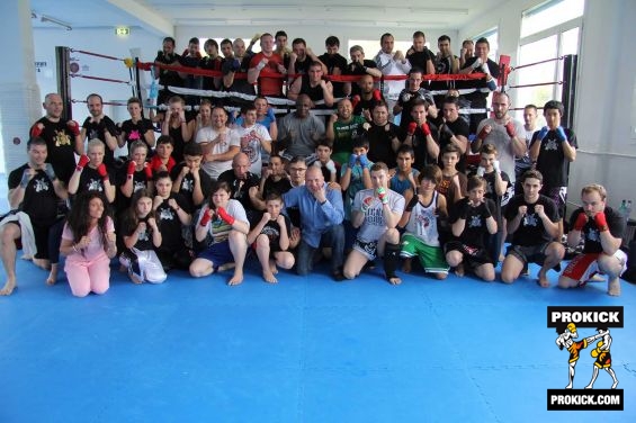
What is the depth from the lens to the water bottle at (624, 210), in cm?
528.5
